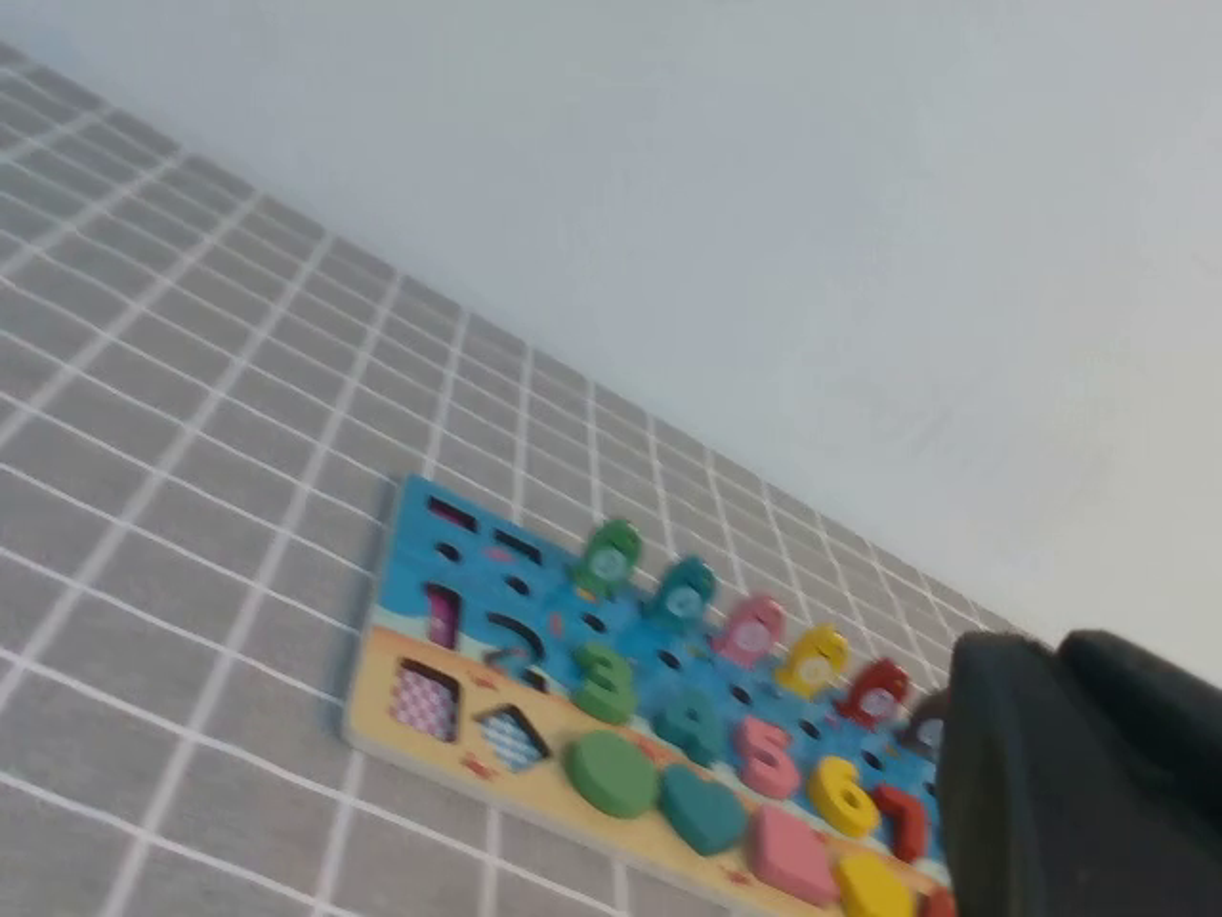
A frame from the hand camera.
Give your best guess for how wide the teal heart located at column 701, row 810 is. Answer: Around 3.3 cm across.
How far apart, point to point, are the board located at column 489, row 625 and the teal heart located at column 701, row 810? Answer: It's about 10.5 cm.
